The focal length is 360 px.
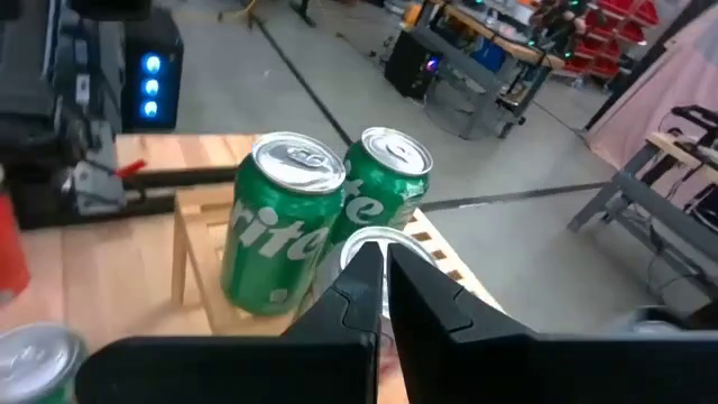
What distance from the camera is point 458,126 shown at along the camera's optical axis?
132.48 inches

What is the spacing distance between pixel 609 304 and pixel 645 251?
3.293 ft

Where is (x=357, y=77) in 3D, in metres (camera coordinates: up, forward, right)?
(1.123, 3.401, 0.005)

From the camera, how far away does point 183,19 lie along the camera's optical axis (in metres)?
3.086

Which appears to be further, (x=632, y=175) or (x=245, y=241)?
(x=632, y=175)

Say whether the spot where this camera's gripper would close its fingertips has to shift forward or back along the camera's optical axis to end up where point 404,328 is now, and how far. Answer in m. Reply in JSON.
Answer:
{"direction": "back", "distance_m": 0.025}

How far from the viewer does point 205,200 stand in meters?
0.329

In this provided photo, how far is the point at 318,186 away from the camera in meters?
0.198

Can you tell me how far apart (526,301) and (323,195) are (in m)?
2.026

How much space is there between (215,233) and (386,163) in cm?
16.1

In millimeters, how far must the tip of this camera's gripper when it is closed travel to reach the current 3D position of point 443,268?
278

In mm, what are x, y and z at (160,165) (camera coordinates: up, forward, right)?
(52, 572, -309)

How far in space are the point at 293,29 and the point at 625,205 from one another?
11.122 ft

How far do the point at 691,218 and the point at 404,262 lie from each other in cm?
279.4

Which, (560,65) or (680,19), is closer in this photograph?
(560,65)

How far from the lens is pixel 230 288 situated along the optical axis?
0.252 metres

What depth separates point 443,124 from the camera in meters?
3.293

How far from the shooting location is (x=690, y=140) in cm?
223.0

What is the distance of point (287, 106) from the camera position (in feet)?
8.489

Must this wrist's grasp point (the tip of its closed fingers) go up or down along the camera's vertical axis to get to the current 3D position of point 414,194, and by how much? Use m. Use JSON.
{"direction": "up", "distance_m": 0.021}

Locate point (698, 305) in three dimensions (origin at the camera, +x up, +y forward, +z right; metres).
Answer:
(-0.658, 2.210, 2.093)

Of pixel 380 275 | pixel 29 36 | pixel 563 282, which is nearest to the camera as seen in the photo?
pixel 380 275

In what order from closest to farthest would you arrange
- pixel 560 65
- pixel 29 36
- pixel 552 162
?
1. pixel 29 36
2. pixel 560 65
3. pixel 552 162

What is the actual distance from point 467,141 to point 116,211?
3.049 metres

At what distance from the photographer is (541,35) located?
3.060m

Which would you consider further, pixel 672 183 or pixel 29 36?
pixel 672 183

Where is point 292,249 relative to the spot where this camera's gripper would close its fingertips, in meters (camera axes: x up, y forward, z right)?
(-0.011, 0.103, -0.048)
